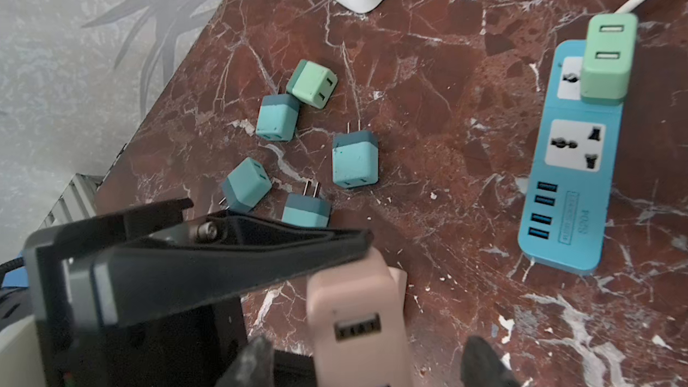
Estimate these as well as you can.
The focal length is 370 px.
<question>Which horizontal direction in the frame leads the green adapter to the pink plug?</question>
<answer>left</answer>
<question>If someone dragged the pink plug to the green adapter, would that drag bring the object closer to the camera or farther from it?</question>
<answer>farther</answer>
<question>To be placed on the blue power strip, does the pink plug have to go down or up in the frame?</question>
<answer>up</answer>
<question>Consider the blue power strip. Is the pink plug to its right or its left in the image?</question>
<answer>left</answer>
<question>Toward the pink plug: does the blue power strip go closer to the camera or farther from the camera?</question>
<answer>closer</answer>
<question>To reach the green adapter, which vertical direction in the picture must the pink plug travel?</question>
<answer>up</answer>
